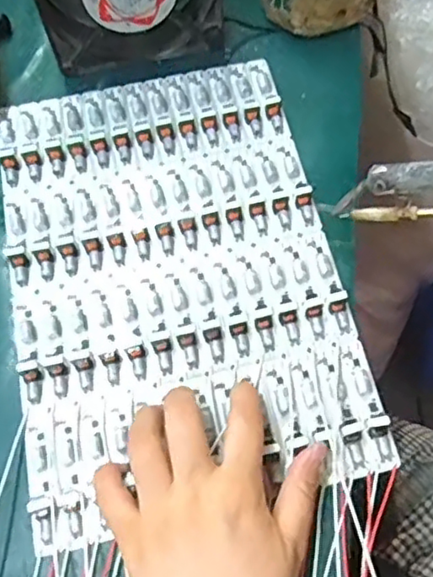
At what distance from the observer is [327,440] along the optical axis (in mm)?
324

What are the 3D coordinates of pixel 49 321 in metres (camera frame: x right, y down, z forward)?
(-0.098, 0.020, 0.380)

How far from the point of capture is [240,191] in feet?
1.35

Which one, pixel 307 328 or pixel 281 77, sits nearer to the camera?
pixel 307 328

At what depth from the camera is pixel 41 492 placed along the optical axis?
333mm

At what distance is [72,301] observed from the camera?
0.39 m

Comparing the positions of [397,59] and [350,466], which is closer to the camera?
[350,466]

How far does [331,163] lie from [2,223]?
21.7cm

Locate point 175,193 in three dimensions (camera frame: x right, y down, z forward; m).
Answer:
(-0.026, -0.061, 0.413)

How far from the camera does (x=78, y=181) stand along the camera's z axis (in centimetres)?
42.6

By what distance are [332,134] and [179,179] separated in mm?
109

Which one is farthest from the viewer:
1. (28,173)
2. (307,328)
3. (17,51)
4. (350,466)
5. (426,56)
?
(426,56)

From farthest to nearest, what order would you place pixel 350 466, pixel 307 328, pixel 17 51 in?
pixel 17 51 → pixel 307 328 → pixel 350 466

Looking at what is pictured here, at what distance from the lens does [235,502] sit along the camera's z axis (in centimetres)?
28.7

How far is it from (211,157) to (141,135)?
0.05 metres

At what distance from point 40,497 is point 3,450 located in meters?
0.04

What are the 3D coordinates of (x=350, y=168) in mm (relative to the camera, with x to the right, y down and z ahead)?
(89, -80, 420)

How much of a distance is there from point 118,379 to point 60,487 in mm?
65

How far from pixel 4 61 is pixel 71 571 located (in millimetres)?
354

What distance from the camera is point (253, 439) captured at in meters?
0.31

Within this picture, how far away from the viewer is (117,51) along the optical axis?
0.46m

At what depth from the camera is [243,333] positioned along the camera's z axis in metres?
0.36

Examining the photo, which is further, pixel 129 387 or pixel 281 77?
pixel 281 77
